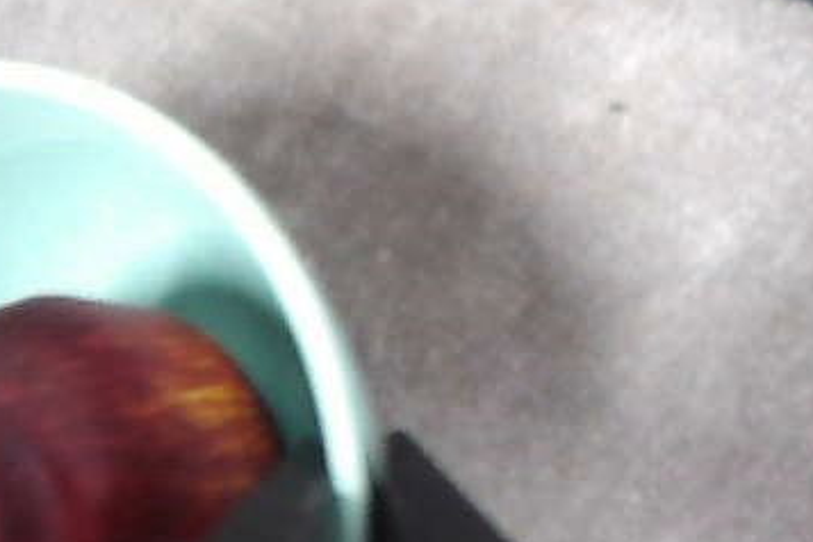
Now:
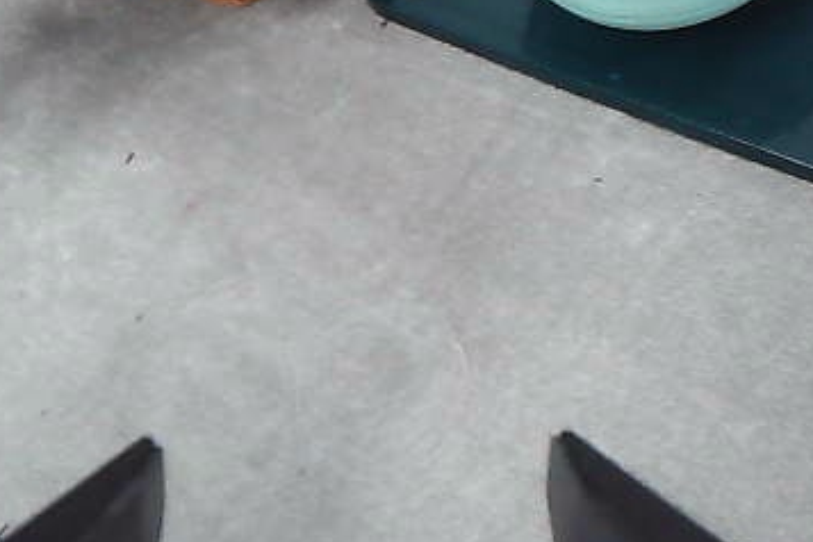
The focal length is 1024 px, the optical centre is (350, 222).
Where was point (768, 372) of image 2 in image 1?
out of view
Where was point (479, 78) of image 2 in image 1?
out of view
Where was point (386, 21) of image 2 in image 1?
out of view
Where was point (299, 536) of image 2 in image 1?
out of view
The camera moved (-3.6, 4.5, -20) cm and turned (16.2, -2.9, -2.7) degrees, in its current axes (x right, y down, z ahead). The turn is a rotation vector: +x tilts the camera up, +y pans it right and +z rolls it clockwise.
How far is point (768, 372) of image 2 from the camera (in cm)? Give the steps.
Same point in image 1: out of view, so can't triangulate
Depth ≈ 31.1 cm
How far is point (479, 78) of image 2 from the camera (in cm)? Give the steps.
Same point in image 1: out of view, so can't triangulate
Depth ≈ 39.6 cm
